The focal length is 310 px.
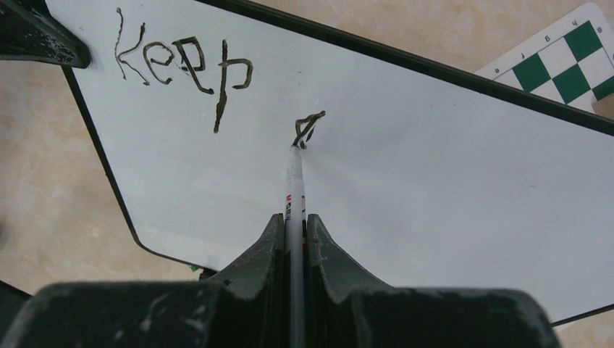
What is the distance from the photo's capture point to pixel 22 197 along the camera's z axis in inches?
14.21

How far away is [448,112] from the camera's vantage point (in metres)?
0.150

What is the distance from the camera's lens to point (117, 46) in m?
0.156

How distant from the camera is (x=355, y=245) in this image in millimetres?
253

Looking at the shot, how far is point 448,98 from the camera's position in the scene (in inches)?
5.67

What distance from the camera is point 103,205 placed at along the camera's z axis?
365 mm

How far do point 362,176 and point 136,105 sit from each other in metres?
0.141

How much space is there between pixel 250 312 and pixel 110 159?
0.236 m

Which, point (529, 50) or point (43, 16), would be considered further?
point (529, 50)

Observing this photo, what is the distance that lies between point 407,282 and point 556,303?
12.4 centimetres

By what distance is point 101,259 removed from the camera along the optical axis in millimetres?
368

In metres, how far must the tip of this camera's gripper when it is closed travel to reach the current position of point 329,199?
0.069

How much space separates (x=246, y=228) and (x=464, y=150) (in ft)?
0.580

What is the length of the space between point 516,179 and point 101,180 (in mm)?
406

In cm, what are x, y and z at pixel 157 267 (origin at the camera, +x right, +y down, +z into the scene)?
(-17.9, 10.9, 37.1)

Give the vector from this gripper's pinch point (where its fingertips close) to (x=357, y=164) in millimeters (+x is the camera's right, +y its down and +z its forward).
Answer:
(34, -27, 37)

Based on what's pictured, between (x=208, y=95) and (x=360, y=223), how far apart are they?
0.135 m

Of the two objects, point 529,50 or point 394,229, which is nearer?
point 394,229

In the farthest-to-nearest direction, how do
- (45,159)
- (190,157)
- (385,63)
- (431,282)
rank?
1. (45,159)
2. (431,282)
3. (190,157)
4. (385,63)

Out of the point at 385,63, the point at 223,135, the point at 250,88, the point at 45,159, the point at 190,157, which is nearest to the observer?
the point at 385,63

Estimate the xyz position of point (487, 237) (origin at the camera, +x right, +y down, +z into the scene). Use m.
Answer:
(0.124, 0.042, 0.215)

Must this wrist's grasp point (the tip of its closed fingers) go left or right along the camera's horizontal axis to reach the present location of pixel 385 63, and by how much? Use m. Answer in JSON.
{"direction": "right", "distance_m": 0.038}

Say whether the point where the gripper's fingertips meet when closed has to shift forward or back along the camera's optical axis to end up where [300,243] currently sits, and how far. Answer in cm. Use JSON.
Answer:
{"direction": "back", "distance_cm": 4.8}

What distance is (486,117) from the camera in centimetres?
14.8

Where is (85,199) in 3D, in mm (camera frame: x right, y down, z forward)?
(-261, 28, 364)

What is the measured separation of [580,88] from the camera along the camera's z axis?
0.381 metres
